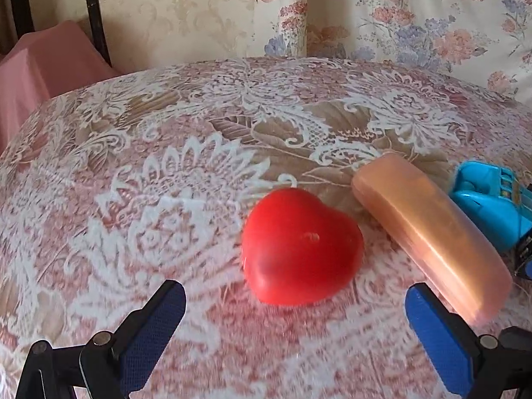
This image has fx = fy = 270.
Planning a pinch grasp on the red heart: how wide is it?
approx. 2.5 inches

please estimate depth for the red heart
approx. 4.9 inches

